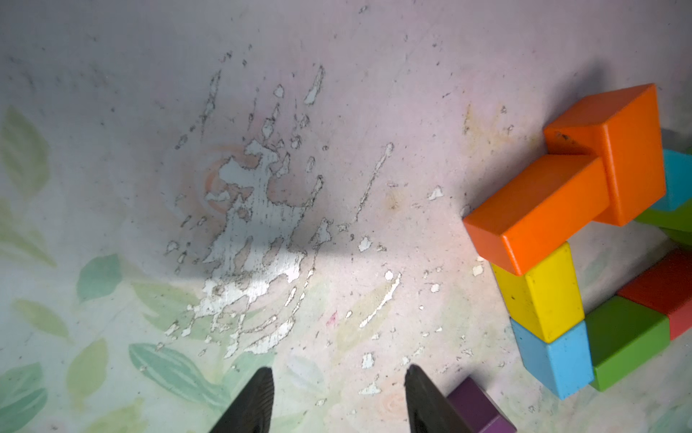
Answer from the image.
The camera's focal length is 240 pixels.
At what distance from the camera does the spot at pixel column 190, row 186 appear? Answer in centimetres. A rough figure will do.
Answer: 11cm.
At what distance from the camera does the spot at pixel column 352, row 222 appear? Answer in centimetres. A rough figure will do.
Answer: 13cm.
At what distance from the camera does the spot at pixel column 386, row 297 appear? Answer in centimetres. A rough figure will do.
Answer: 15cm.
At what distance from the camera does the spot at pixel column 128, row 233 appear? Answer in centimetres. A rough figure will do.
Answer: 11cm.
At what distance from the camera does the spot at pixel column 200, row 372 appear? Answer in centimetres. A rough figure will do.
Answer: 14cm.
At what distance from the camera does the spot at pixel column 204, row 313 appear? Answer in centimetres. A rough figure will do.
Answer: 13cm.
